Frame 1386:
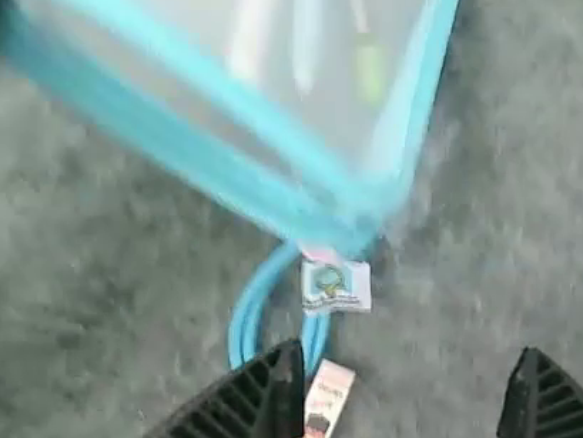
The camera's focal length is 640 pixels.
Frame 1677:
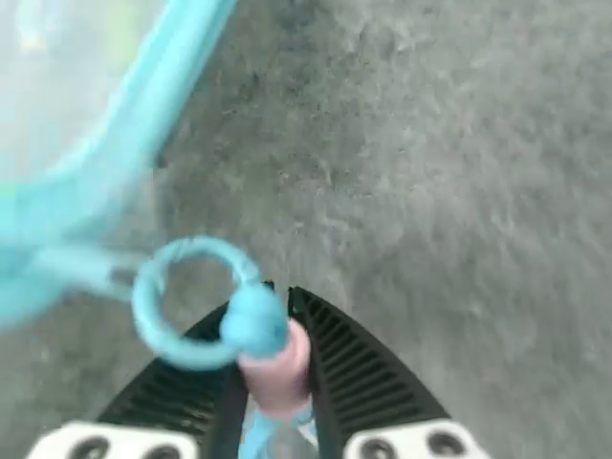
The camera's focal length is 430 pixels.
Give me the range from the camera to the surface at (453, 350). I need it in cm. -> 18.4 cm.
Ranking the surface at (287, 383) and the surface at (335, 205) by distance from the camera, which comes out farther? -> The surface at (335, 205).
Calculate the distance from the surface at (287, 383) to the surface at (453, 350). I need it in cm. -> 10.5 cm.
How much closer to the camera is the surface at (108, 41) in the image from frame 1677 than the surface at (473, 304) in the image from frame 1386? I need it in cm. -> 11.8 cm.
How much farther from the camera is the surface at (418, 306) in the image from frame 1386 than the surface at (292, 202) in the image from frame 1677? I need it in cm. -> 11.2 cm.
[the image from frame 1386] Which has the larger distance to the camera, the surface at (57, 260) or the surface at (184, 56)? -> The surface at (57, 260).
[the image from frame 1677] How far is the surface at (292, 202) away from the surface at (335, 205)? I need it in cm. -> 1.9 cm.
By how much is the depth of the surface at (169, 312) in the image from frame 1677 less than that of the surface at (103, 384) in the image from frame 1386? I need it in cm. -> 10.5 cm.
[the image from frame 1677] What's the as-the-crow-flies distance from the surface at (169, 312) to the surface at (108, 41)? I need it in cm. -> 11.6 cm.
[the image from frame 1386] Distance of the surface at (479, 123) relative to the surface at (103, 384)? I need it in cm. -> 21.4 cm.
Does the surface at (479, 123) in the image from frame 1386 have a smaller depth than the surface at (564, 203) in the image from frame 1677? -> No.
